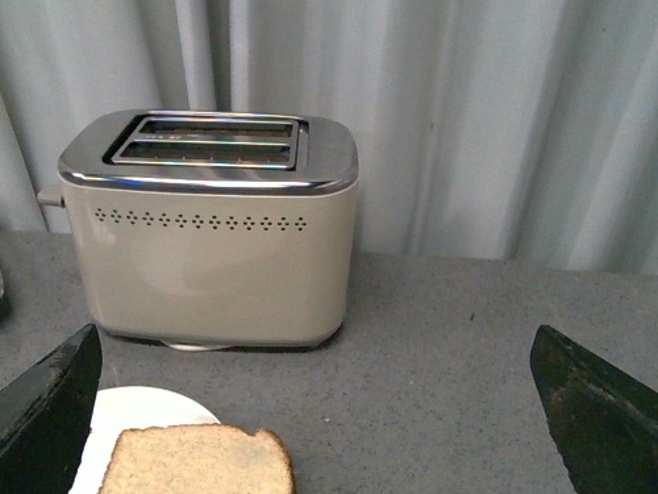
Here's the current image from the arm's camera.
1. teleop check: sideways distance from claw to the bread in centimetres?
About 4.5 centimetres left.
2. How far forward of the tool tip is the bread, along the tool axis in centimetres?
About 14.0 centimetres.
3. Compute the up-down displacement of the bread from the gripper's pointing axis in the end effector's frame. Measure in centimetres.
Offset is 25.3 centimetres down.
